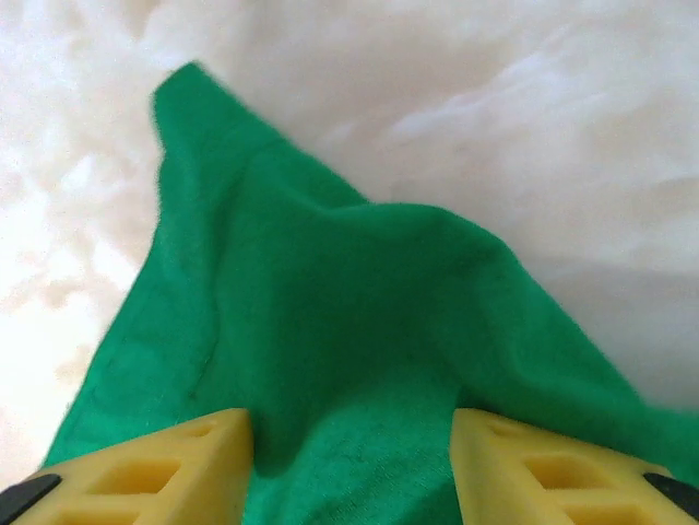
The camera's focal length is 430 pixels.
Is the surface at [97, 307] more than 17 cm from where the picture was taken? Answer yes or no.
No
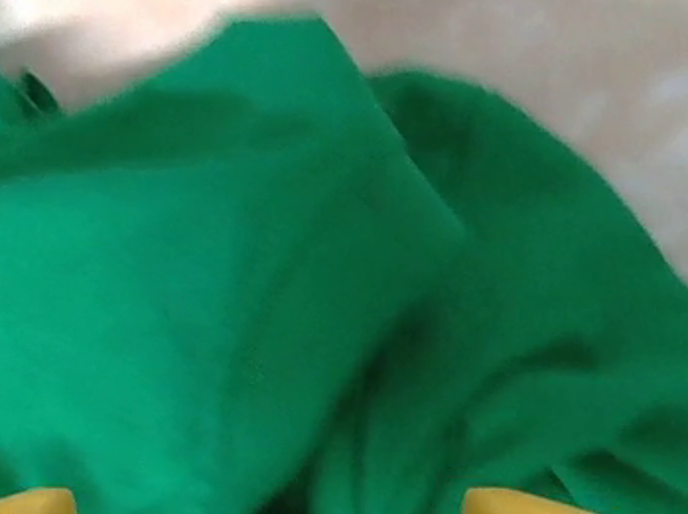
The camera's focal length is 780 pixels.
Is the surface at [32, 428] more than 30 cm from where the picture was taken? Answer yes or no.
No
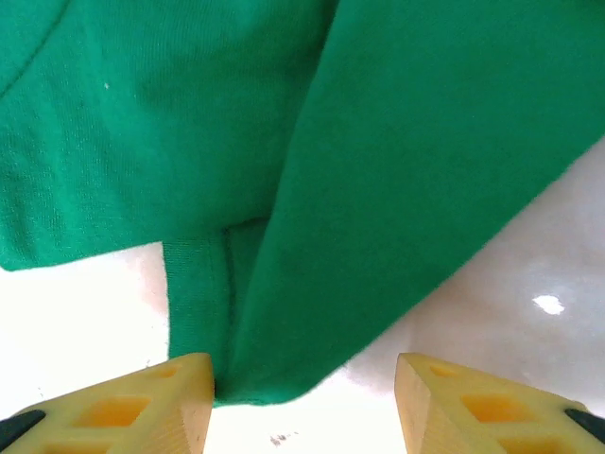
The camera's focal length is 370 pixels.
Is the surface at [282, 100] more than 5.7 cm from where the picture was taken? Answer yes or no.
Yes
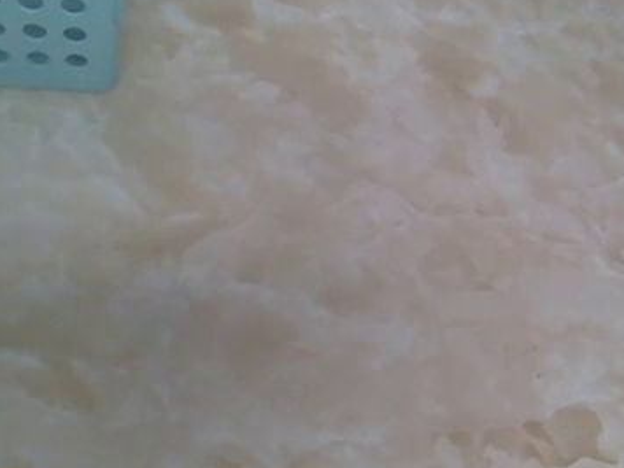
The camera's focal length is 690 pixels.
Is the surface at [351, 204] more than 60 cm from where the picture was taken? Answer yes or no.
No
